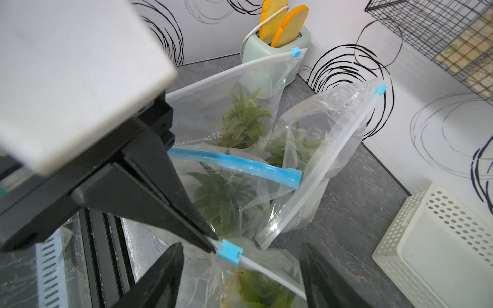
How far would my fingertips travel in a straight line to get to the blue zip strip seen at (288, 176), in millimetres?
My estimate: 75mm.
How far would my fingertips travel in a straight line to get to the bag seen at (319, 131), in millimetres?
My estimate: 177mm.
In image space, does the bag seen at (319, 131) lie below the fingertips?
No.
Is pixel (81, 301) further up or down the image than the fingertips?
In the image, pixel (81, 301) appears further down.
